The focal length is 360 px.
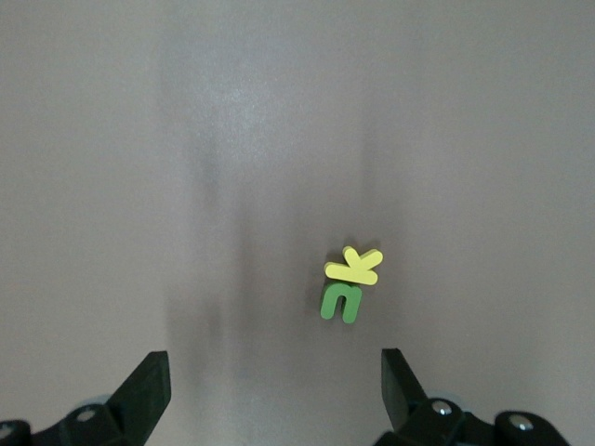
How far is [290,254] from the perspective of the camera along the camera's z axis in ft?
0.741

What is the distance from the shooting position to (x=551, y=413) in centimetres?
25.6

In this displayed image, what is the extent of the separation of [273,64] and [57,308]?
19.8 centimetres

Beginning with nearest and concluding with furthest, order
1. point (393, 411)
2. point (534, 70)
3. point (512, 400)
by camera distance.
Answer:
point (393, 411) < point (534, 70) < point (512, 400)

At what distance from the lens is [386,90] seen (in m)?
0.218

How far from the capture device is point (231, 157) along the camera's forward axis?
216mm

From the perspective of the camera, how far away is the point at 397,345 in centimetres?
23.9

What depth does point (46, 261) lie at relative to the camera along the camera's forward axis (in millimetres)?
214

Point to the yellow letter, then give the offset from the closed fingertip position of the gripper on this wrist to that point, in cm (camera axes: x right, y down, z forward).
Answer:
(353, 266), offset (4.4, -3.4, 5.9)

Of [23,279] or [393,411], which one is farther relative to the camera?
[23,279]

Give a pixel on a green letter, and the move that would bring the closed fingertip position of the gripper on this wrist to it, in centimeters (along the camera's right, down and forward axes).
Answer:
(329, 302), offset (3.0, -1.1, 6.1)

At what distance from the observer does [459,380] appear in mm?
246

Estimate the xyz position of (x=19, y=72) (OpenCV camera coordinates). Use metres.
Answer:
(-0.157, -0.086, 0.201)

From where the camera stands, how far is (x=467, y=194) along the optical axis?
0.757ft

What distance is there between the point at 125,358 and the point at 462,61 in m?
0.281

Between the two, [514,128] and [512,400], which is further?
[512,400]

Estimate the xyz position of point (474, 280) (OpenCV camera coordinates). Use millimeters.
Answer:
(116, 37, 238)

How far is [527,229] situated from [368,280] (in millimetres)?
114

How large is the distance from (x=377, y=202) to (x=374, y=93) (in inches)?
2.61
